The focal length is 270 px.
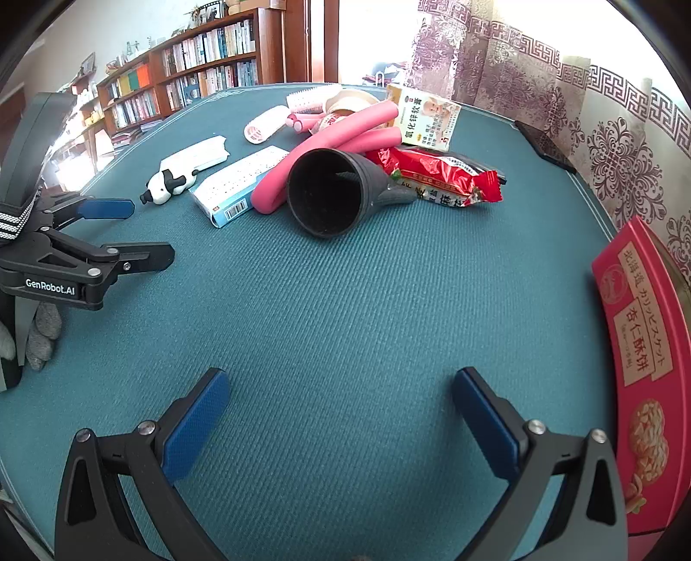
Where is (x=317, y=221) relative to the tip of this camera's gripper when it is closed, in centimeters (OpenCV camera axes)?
(-1.5, -7.9, 2.3)

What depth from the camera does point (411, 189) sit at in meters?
0.176

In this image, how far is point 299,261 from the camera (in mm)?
143

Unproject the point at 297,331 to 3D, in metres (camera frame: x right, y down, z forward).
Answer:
(-0.020, 0.017, 0.119)

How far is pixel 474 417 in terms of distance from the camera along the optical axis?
81 millimetres

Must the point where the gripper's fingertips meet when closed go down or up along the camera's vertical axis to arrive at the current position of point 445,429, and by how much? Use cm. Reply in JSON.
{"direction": "down", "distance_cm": 1.9}

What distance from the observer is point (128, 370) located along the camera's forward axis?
104mm

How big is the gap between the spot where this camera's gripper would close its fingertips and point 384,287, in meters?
0.045

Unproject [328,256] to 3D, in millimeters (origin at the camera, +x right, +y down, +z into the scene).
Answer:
(-7, -21, 145)

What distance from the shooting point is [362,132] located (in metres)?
0.157

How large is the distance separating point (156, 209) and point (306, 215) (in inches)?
5.66

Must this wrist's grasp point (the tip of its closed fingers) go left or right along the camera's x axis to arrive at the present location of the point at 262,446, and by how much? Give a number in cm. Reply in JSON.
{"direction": "left", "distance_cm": 3.2}

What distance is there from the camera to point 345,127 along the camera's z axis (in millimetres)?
151

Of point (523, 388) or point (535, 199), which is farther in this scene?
point (535, 199)

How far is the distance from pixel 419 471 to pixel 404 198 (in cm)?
15.6

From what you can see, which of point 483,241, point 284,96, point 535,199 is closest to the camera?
point 483,241

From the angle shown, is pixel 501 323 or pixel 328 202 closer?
pixel 501 323

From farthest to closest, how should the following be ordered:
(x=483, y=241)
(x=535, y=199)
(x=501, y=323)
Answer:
(x=535, y=199) → (x=483, y=241) → (x=501, y=323)

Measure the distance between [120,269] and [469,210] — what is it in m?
0.234

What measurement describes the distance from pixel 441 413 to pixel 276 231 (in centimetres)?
13.4

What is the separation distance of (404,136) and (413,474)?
21.6 centimetres

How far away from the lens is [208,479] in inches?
3.12

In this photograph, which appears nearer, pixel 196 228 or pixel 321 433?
pixel 321 433

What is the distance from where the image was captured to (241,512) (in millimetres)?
73

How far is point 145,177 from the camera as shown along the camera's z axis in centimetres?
22.0

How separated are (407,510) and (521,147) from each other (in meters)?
0.428

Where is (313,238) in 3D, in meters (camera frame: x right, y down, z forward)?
(-0.016, -0.032, 0.153)
